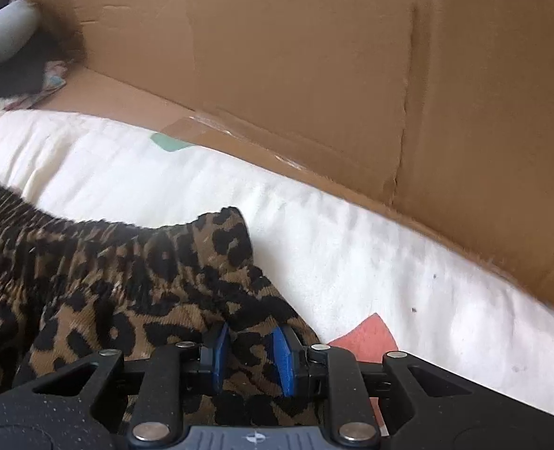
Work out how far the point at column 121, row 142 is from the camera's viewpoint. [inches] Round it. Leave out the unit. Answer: 11
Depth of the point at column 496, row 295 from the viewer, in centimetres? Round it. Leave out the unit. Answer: 16
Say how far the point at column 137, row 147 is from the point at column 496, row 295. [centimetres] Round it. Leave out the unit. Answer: 28
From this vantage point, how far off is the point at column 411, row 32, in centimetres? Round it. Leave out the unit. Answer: 14
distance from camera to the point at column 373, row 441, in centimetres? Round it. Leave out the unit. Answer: 5
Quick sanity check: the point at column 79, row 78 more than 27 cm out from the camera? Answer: yep
